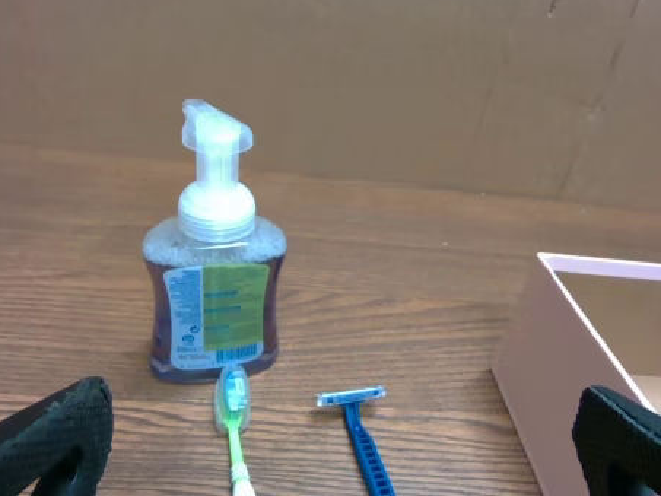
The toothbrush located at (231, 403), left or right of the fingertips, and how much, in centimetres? 6.7 cm to the left
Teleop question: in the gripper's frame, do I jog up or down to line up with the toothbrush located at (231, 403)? down
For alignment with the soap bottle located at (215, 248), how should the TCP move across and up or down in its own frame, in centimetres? 7.2 cm to the left and 4.8 cm down
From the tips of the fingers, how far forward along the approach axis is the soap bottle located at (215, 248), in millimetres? about 158 mm
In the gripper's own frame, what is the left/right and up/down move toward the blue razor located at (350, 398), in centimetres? 0.2 cm to the right and 14.9 cm down
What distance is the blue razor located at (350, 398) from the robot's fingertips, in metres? about 0.211 m
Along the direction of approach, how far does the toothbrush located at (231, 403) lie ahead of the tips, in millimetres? about 133 mm
